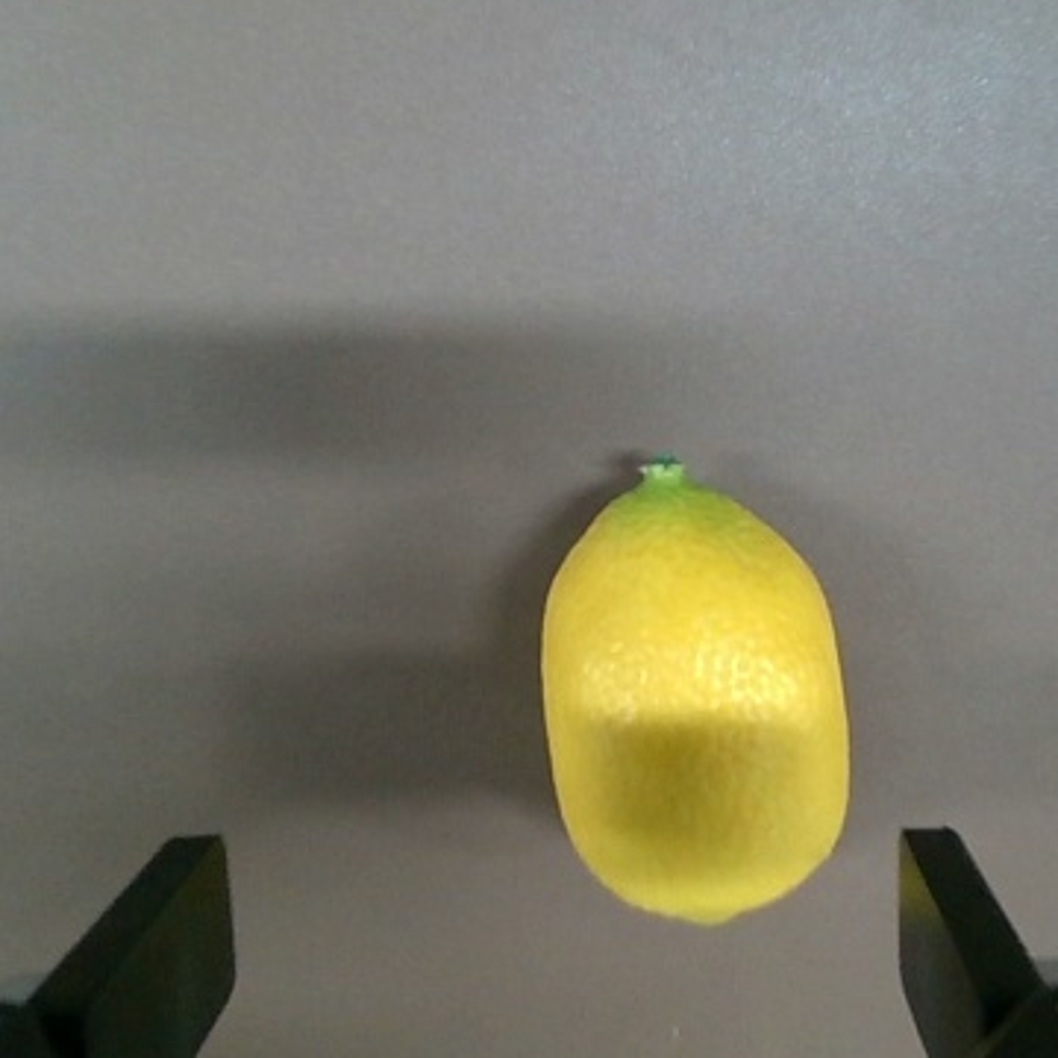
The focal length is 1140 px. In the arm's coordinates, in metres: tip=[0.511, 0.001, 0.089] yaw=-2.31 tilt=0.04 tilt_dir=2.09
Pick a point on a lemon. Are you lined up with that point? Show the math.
Lemon: at (695, 695)
Where the gripper would land: (581, 736)
Error right in the picture ≈ 0.020 m
Error up in the picture ≈ 0.010 m
Picture right, in the arm's axes = (cos(yaw), sin(yaw)) = (cos(-2.31), sin(-2.31)) = (-0.674, -0.739)
Picture up, in the arm's axes = (-sin(yaw), cos(yaw)) = (0.739, -0.674)
Move = error right × picture right + error up × picture up = 0.020 × (-0.674, -0.739) + 0.010 × (0.739, -0.674) = (-0.006, -0.022) m
New position = tip + move = (0.511, 0.001) + (-0.006, -0.022) = (0.505, -0.021) m
Length of the move = √((-0.006)² + (-0.022)²) = 0.023 m
Lined up (within 0.02 m)? 0.023 ≥ 0.02, so no
